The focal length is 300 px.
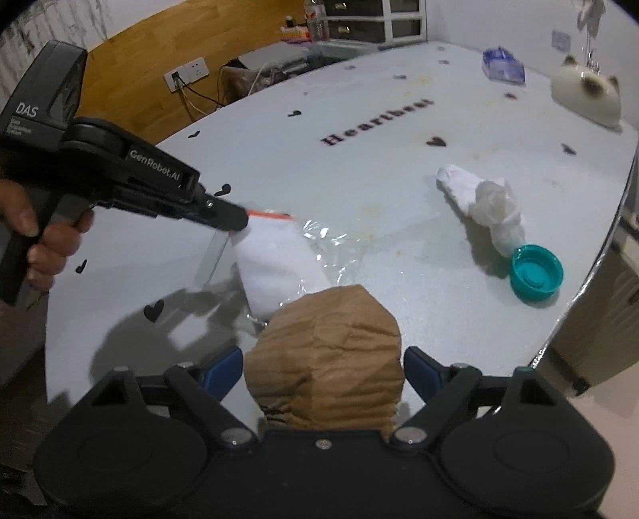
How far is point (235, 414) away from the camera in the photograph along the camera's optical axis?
19.6 centimetres

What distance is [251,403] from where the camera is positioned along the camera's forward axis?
0.657ft

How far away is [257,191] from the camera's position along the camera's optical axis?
1.120 ft

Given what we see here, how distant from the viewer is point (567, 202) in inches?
9.97

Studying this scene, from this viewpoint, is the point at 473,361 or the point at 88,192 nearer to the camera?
the point at 88,192

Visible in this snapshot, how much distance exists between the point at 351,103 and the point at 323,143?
0.14 meters

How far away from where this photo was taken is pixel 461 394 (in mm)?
72

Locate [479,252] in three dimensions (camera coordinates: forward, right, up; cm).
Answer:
(23.9, 13.7, 2.2)

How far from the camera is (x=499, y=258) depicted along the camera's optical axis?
0.23m

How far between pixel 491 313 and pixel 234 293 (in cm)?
21.9

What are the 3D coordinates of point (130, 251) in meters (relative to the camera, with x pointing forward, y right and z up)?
(0.328, -0.256, 0.034)

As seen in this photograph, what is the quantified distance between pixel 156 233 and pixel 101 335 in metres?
0.15

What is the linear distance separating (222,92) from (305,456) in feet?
4.27

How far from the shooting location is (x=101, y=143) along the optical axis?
96 mm

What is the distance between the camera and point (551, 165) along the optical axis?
0.960ft

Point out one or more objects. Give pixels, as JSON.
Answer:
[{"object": "brown paper wad", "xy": [326, 355]}, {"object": "clear plastic bag", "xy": [279, 260]}]

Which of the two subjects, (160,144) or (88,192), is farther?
(160,144)

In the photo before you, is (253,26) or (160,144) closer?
(160,144)
